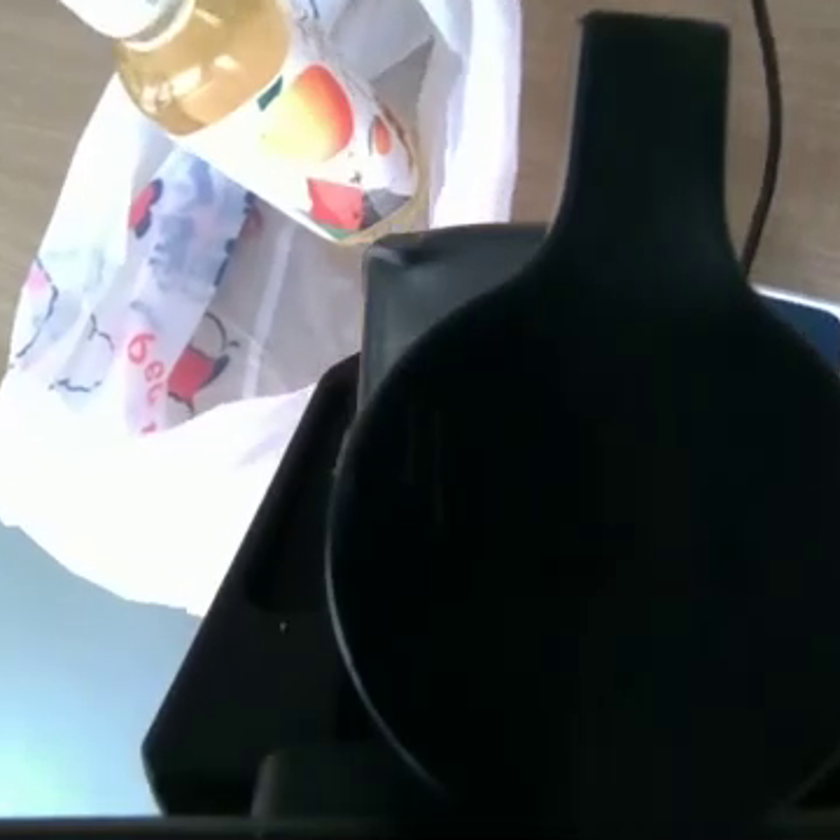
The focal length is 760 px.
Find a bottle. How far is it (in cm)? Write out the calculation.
Pixel: (271, 106)
Edges: (188, 151), (328, 46)
Apparent size = √((328 − 188)² + (151 − 46)²) = 175 px
Physical size ≈ 6.6 cm
Depth = focal length × physical size / apparent size = 760 × 6.6 / 175 = 28.7 cm
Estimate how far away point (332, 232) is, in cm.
36.2
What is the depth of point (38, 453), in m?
0.310
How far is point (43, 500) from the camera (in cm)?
30.9
